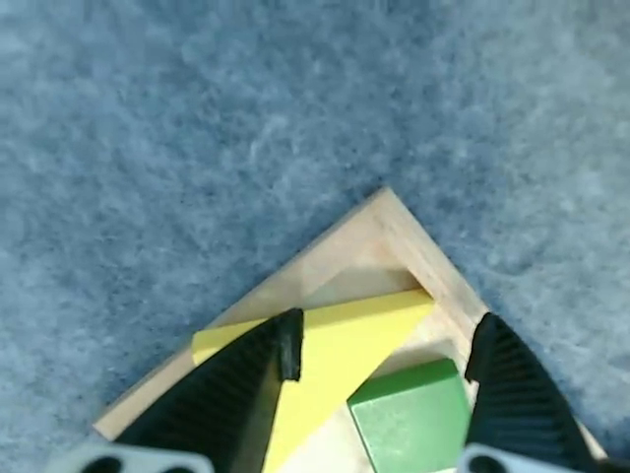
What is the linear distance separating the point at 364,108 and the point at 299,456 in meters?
0.12

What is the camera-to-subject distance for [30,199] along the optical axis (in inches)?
4.83

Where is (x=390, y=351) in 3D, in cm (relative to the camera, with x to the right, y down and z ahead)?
(1.9, 3.3, 13.0)

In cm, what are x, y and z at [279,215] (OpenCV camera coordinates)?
(-1.3, -0.6, 12.5)

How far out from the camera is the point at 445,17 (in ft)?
0.35

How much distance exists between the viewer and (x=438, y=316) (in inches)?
5.23

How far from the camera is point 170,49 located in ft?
0.36

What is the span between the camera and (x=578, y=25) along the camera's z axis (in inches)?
4.24

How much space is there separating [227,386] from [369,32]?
88mm

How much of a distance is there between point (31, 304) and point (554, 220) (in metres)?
0.15

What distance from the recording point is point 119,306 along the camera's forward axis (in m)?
0.14

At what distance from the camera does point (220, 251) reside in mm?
129

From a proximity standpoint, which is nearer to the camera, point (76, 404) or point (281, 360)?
point (281, 360)

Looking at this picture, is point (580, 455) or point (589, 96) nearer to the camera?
point (580, 455)

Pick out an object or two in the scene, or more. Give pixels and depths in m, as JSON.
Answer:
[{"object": "yellow triangle", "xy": [330, 340], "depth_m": 0.125}, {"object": "wooden tray", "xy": [386, 211], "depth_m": 0.116}]

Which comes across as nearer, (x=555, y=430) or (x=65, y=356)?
(x=555, y=430)

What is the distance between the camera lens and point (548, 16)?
0.11m

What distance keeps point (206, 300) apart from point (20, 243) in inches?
2.15
